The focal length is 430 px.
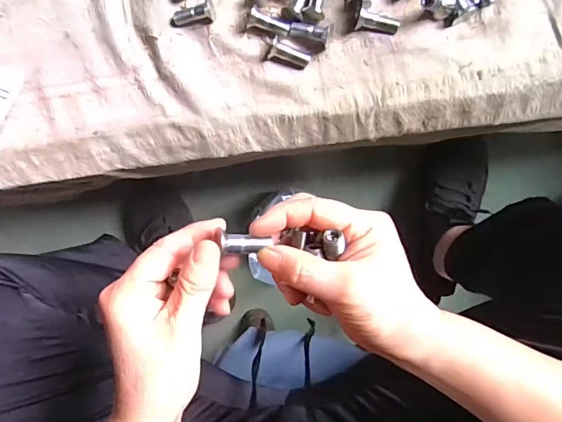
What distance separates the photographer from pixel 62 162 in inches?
15.28

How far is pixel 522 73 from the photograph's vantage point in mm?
364

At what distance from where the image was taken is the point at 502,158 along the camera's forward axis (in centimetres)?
66.7

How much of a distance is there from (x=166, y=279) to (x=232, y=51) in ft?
0.71

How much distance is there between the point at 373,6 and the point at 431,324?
26.1cm

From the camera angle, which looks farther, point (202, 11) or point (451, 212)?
point (451, 212)

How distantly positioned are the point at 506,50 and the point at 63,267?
1.473ft

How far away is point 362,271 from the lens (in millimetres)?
243

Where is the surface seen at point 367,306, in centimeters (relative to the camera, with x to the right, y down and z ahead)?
(4.6, 5.2, 23.9)

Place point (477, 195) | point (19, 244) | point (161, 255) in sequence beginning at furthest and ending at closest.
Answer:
1. point (19, 244)
2. point (477, 195)
3. point (161, 255)

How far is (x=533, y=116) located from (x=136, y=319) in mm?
365

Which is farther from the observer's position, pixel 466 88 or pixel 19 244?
pixel 19 244

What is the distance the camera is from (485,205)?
68.6cm

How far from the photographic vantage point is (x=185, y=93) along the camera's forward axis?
370 millimetres

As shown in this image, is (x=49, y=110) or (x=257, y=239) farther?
(x=49, y=110)

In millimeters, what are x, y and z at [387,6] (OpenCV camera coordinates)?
(87, -170, 366)

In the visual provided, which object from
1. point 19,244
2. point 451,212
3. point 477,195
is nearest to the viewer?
point 451,212

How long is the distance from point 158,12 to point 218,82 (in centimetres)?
8.3

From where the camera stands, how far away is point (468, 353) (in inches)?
9.74

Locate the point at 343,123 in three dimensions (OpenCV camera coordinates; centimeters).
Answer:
(5.3, -7.6, 37.9)

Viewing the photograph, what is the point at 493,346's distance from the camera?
0.847ft

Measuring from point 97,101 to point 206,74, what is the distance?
0.343 feet

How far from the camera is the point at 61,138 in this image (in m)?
0.38
